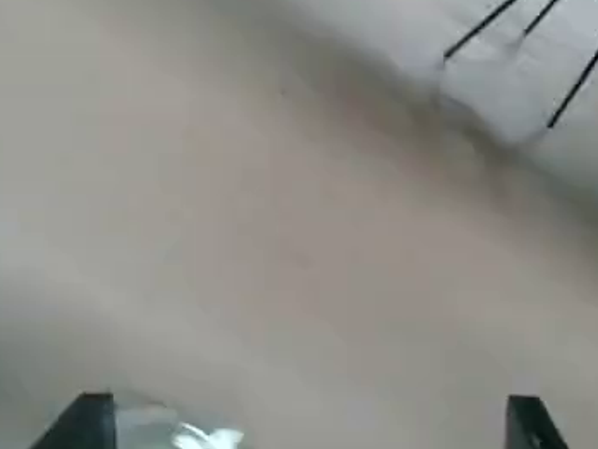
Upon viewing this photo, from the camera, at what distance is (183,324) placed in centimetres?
37.7

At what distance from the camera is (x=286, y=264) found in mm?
417

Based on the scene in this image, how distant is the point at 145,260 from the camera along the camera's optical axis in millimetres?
388

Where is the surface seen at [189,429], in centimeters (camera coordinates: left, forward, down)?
(5.5, 35.3, 10.5)

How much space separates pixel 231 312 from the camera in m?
0.39

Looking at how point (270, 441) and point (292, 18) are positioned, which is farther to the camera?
point (292, 18)

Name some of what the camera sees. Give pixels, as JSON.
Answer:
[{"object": "tripod", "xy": [593, 69]}]

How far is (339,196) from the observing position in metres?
0.45

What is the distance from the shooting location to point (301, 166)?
45.7 centimetres

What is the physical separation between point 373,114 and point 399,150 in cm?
3.5

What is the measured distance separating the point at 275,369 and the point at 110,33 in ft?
0.82

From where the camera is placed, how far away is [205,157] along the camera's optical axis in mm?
434

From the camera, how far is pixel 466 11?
1.992 feet

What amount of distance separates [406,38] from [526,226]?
0.19 meters

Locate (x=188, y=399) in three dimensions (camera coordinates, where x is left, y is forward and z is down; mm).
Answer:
(57, 359, 91)

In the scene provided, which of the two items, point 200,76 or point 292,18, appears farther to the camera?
point 292,18

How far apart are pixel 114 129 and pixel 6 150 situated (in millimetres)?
63

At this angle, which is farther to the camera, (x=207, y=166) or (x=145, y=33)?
(x=145, y=33)
